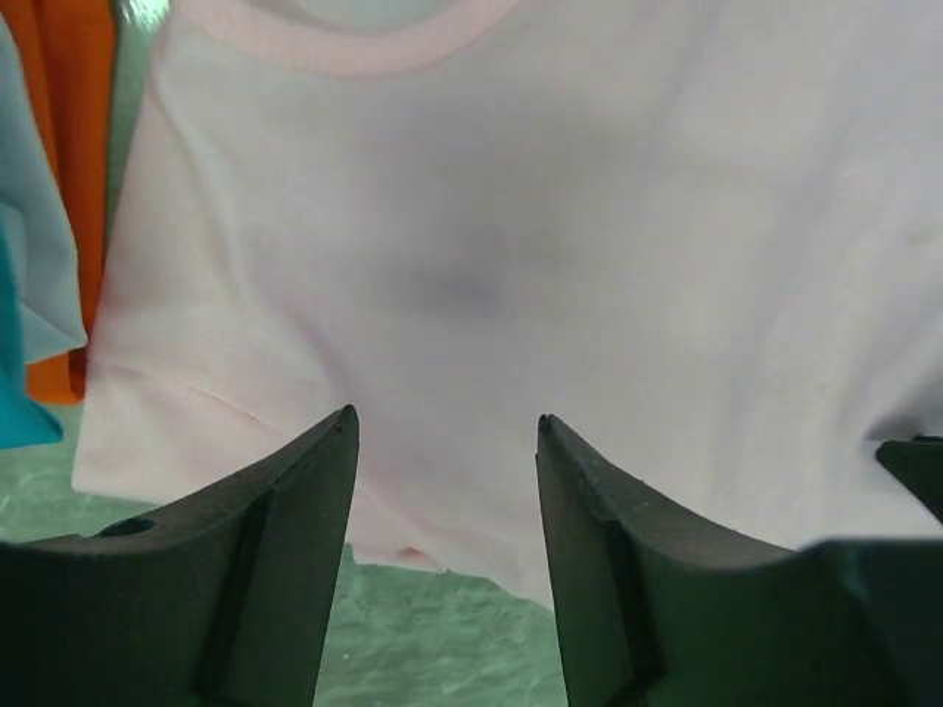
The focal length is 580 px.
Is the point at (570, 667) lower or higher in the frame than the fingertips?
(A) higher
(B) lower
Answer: B
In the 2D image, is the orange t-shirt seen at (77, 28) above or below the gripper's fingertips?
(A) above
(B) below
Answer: A
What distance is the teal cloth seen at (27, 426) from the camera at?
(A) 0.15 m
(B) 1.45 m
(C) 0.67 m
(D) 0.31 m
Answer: A
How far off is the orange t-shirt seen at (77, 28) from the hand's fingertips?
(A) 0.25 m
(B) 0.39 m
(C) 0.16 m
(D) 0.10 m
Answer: C
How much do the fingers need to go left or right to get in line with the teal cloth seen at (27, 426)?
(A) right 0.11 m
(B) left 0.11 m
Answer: B
